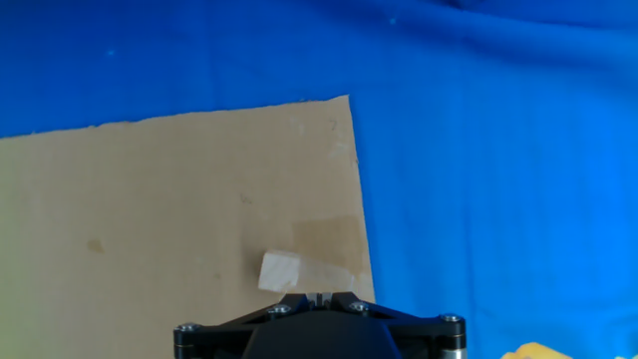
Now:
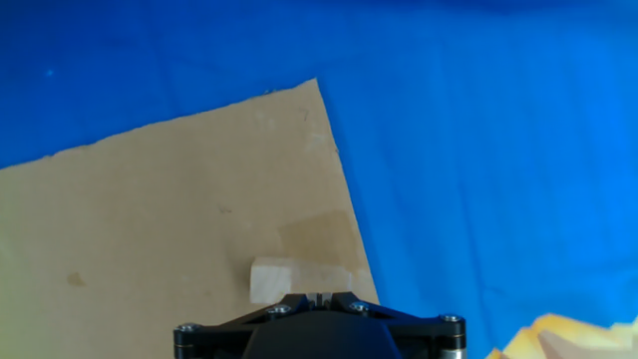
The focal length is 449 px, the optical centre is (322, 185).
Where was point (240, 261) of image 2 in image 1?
[252, 250]
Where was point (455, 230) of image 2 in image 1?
[454, 251]
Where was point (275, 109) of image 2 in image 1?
[307, 116]
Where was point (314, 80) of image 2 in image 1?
[346, 96]
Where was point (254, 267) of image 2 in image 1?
[267, 255]
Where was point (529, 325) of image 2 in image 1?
[514, 351]
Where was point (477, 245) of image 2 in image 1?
[472, 268]
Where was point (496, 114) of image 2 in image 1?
[504, 150]
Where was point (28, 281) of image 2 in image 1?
[49, 240]
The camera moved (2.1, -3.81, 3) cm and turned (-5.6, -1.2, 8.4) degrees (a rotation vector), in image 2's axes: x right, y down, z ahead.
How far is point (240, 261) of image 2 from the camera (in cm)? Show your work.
In image 1: (252, 250)
Lens distortion: small
Without the rotation = (252, 250) rotated by (5.6, 1.2, -8.4) degrees = (269, 214)
Parallax in y = 214 - 261 = -47 px
Pixels from centre = 214 - 185 = 29 px
Depth = (focal length * move down - pixels from centre * move ahead) / parallax = (449 * (-3.81) - 29 * 3) / (-47) = (-1710.69 - 87) / (-47) = -1797.69 / (-47) = 38.2 cm
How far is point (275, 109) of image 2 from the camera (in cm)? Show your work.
In image 1: (307, 116)
Lens distortion: small
Without the rotation = (307, 116) rotated by (5.6, 1.2, -8.4) degrees = (303, 73)
Parallax in y = 73 - 109 = -36 px
Pixels from centre = 73 - 185 = -112 px
Depth = (focal length * move down - pixels from centre * move ahead) / parallax = (449 * (-3.81) - (-112) * 3) / (-36) = (-1710.69 - (-336)) / (-36) = -1374.69 / (-36) = 38.2 cm
